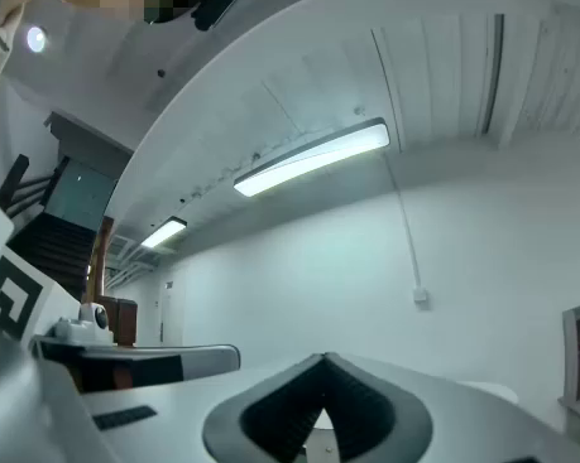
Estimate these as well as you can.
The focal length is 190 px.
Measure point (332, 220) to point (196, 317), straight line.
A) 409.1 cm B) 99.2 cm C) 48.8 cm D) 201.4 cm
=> D
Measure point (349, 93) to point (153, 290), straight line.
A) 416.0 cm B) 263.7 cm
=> A
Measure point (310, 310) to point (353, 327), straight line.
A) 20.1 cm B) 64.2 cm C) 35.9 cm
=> C
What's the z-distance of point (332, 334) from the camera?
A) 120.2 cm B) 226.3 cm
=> A
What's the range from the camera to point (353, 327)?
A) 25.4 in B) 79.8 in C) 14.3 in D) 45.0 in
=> D
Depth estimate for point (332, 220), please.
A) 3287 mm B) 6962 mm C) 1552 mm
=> C
